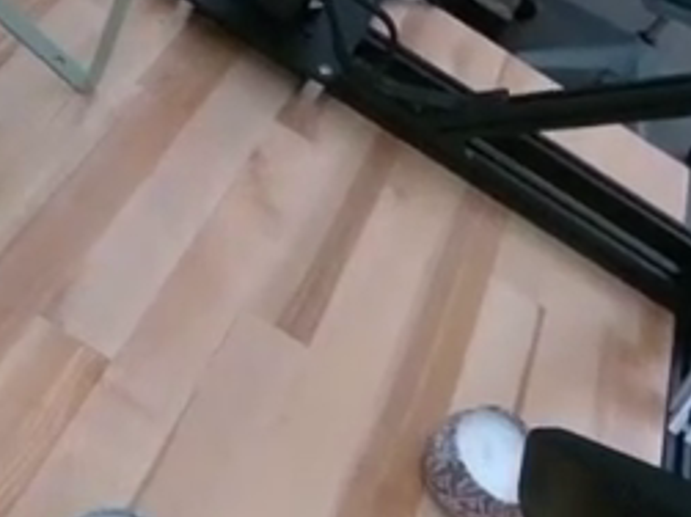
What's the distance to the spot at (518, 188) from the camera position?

It's 690 millimeters away.

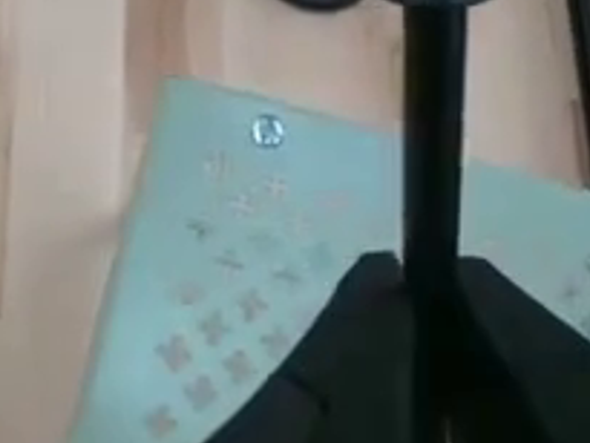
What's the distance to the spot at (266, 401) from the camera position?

It's 71 millimeters away.

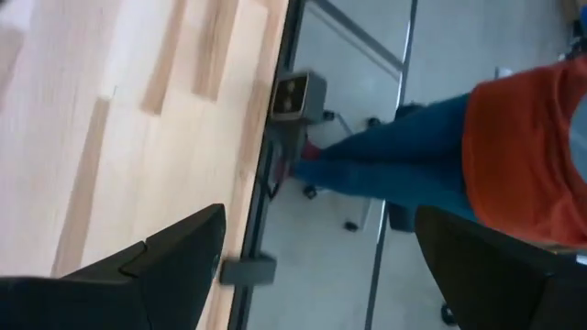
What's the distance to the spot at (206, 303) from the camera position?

It's 240 millimeters away.

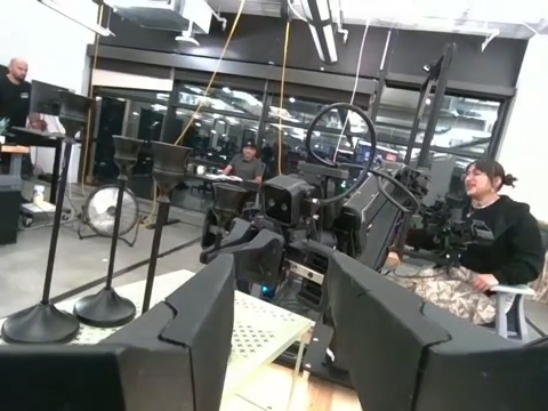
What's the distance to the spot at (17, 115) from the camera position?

It's 3490 millimeters away.

